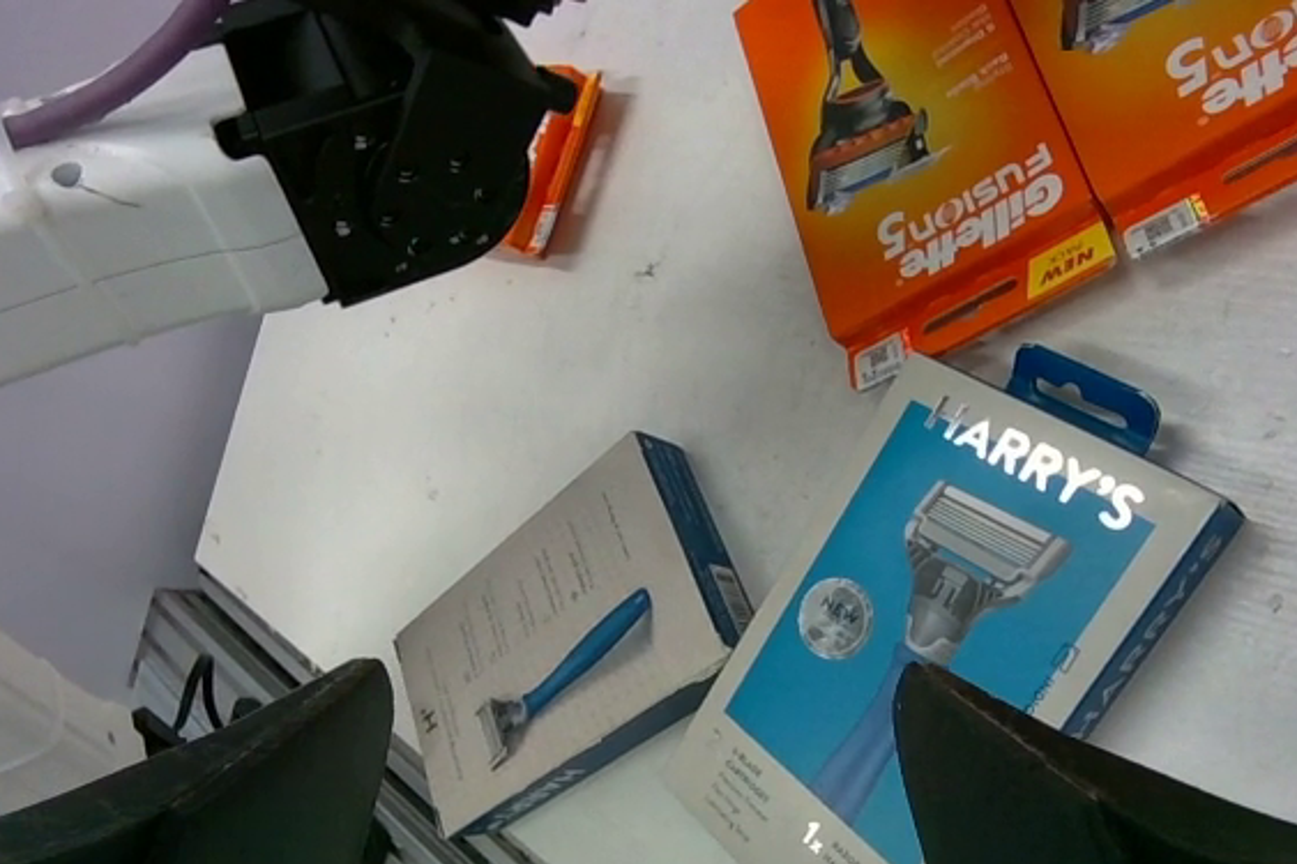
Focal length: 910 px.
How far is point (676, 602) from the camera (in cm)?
36.7
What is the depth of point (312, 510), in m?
0.632
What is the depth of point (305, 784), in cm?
11.3
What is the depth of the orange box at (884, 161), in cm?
32.3
